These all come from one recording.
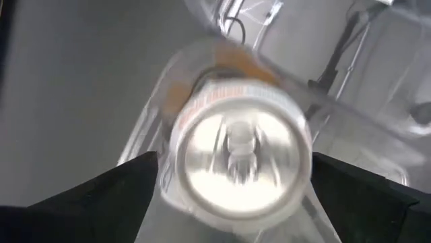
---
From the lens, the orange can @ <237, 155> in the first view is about 89 millimeters away.
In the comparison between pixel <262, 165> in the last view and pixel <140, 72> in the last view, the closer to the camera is pixel <262, 165> in the last view.
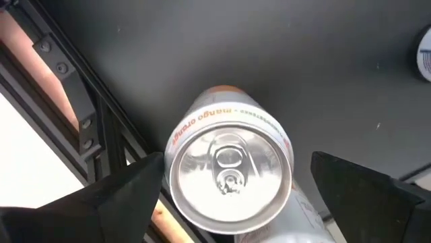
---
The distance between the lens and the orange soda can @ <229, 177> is 98 millimeters.
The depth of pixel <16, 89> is 192 millimeters.
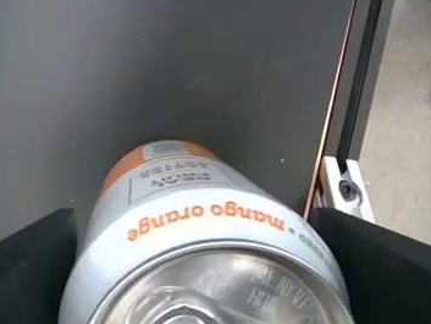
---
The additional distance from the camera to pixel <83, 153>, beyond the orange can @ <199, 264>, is 107 millimeters.
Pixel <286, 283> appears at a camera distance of 75 millimeters.
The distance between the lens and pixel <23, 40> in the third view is 164 millimeters.
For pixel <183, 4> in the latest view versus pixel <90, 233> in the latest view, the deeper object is pixel <183, 4> in the latest view.
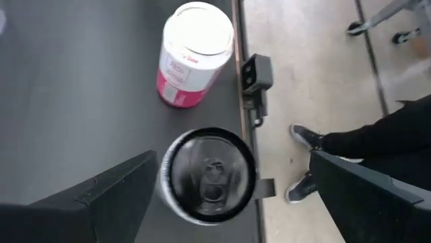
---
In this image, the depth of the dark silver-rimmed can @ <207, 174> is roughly 113 millimeters.
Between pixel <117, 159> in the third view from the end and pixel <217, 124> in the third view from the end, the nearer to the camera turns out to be pixel <217, 124> in the third view from the end.
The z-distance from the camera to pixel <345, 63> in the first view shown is 189 millimeters.
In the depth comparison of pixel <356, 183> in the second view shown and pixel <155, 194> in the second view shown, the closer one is pixel <356, 183> in the second view shown.
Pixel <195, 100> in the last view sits 268 millimeters from the camera.
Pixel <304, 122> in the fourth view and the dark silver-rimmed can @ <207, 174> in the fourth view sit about 1396 millimeters from each other.
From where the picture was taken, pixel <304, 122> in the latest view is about 1392 millimeters away.
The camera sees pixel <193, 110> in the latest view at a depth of 291 millimeters.
